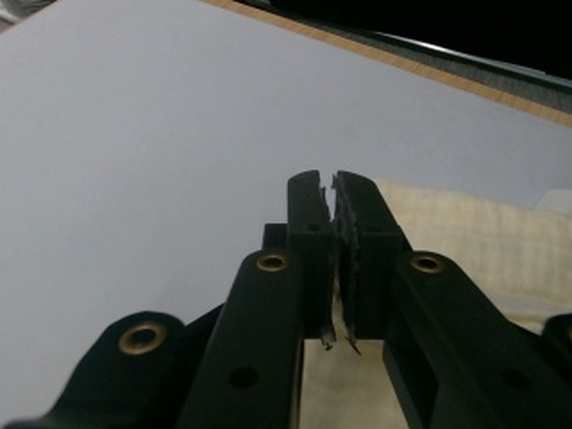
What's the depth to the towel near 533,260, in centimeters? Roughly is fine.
About 16 centimeters.
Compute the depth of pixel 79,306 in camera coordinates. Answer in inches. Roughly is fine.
The depth is 7 inches.
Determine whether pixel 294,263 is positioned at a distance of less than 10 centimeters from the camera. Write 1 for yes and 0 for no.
1
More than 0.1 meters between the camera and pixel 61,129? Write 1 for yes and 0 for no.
1
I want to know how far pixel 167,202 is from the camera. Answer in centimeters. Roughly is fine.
It's 19 centimeters away.
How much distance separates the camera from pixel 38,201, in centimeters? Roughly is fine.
Roughly 20 centimeters from the viewpoint.
